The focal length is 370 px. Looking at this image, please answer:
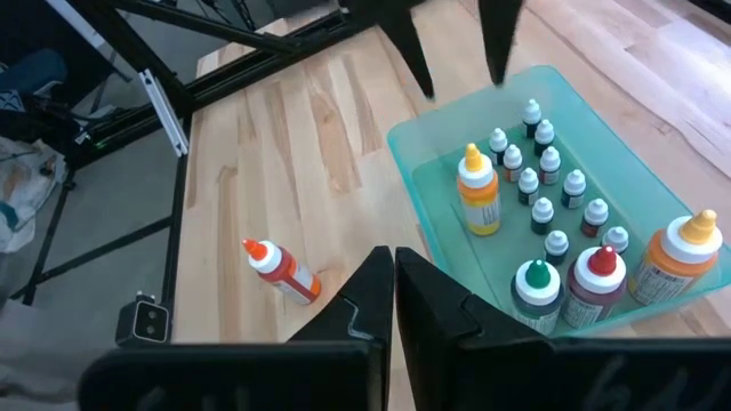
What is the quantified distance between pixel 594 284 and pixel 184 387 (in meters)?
0.262

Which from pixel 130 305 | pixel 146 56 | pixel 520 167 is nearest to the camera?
pixel 520 167

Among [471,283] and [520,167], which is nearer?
[471,283]

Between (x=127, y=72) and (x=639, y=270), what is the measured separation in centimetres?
366.6

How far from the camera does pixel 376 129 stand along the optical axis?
51.2 centimetres

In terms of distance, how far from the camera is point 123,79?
2999mm

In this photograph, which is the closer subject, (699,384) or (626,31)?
(699,384)

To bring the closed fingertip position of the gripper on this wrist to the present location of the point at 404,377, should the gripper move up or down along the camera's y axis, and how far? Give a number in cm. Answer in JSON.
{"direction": "down", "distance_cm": 13.8}

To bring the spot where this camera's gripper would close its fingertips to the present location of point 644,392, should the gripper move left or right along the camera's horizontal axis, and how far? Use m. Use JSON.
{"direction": "right", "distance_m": 0.017}

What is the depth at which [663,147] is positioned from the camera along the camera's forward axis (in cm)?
36.3

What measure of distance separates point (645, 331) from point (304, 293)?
0.984 feet

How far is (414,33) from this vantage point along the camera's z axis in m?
0.211

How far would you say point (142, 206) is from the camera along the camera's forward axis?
2.037 meters

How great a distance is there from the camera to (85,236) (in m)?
2.074

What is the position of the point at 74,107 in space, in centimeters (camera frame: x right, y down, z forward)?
(-229.3, -75.7, 292.4)

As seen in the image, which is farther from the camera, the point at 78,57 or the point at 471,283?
the point at 78,57

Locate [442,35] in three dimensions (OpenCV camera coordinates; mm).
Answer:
(122, -258, 572)

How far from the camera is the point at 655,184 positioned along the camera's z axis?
0.290 meters

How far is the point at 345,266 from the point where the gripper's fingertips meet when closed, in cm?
31.1

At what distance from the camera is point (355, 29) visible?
655 millimetres

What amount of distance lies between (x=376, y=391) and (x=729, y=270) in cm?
31.2

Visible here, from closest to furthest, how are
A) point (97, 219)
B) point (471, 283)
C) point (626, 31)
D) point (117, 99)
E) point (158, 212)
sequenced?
point (471, 283), point (626, 31), point (158, 212), point (97, 219), point (117, 99)

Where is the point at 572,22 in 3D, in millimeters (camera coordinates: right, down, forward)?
(281, -243, 495)

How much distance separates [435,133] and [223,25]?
1.345 feet

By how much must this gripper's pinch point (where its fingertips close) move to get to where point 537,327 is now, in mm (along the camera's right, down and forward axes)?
(121, 75, 170)

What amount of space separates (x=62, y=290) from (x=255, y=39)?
1.998 meters

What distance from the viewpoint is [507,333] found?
61mm
